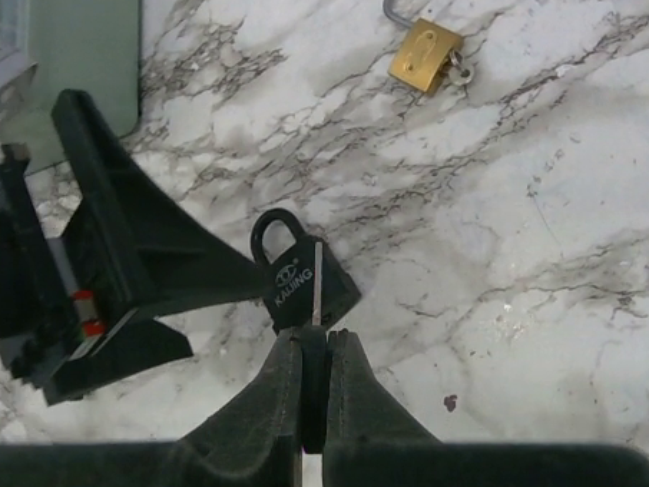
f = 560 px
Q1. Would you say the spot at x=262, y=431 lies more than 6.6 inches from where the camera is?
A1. nope

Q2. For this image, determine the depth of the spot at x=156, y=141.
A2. The depth at the spot at x=156, y=141 is 18.4 inches.

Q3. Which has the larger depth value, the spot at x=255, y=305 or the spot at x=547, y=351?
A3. From the camera's viewpoint, the farther of the spot at x=255, y=305 and the spot at x=547, y=351 is the spot at x=255, y=305.

